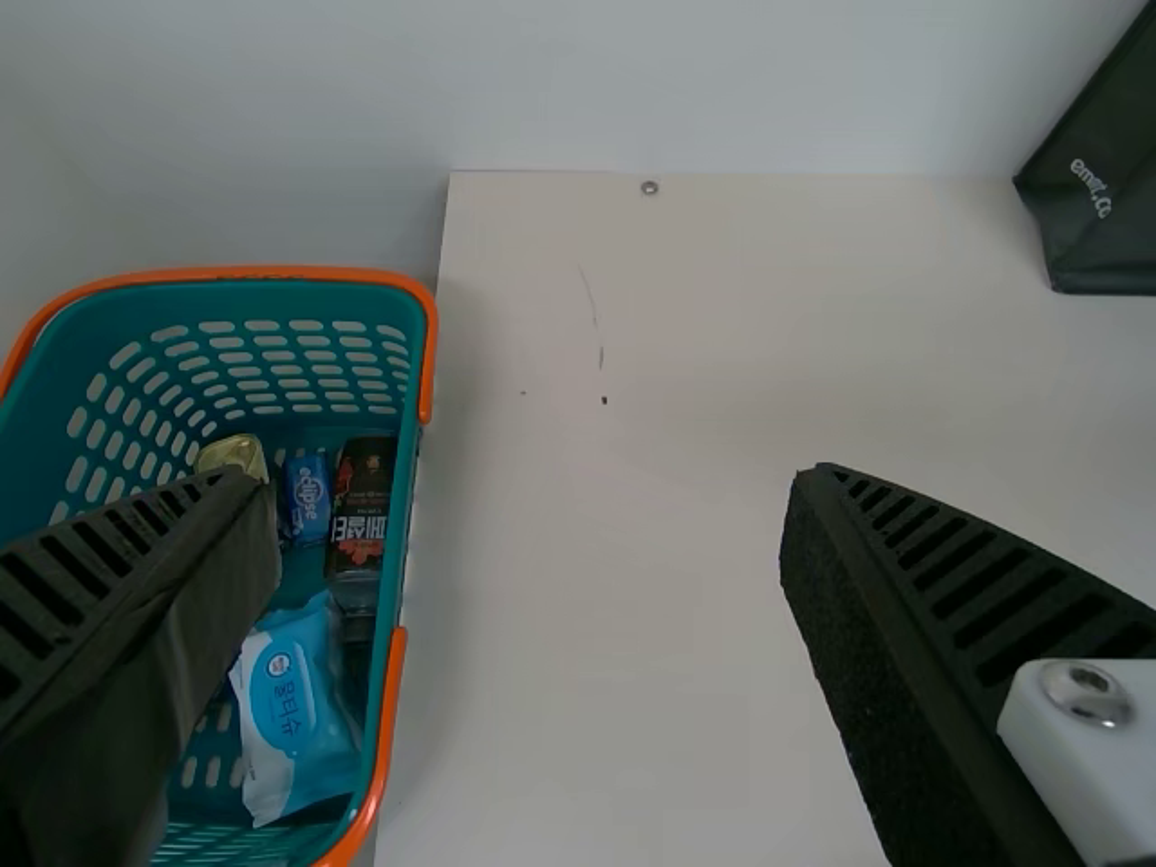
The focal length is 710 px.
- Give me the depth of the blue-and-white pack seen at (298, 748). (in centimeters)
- 47.1 cm
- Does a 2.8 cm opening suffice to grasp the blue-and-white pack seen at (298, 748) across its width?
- no
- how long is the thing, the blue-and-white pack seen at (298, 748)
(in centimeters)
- 13.8 cm
